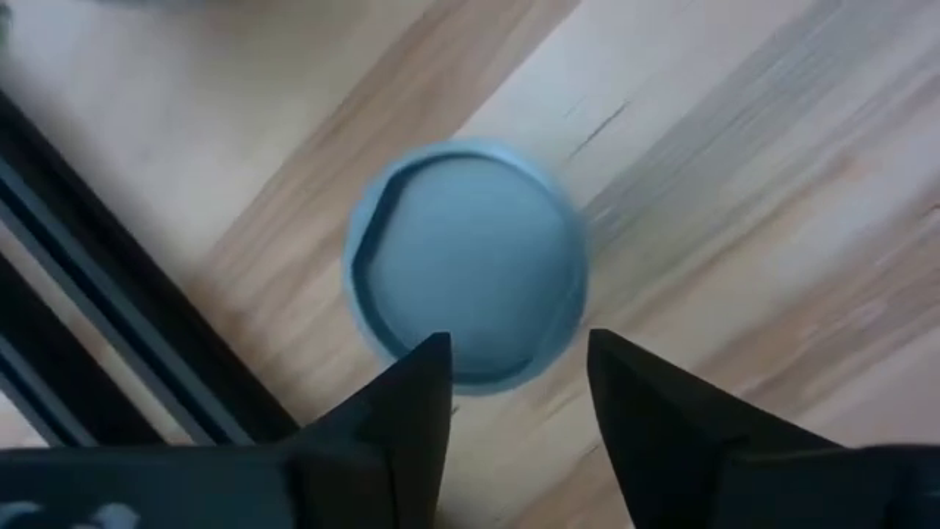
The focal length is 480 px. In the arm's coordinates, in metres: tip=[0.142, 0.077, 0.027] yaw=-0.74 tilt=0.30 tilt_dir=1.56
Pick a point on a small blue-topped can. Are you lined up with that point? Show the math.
Small blue-topped can: at (463, 265)
Spot straight below the gripper: (527, 328)
Gap right in the image ~ -0.018 m
Gap up in the image ~ 0.017 m
Image right, in the arm's axes = (cos(yaw), sin(yaw)) = (cos(-0.74), sin(-0.74)) = (0.738, -0.674)
Image up, in the arm's axes = (-sin(yaw), cos(yaw)) = (0.674, 0.738)
Move = gap right * image right + gap up * image up = -0.018 * (0.738, -0.674) + 0.017 * (0.674, 0.738) = (-0.002, 0.025) m
New position = tip + move = (0.142, 0.077) + (-0.002, 0.025) = (0.140, 0.102) m
Distance to move = sqrt((-0.002)**2 + 0.025**2) = 0.025 m
Lined up (within 0.02 m)? 0.025 >= 0.02, so no
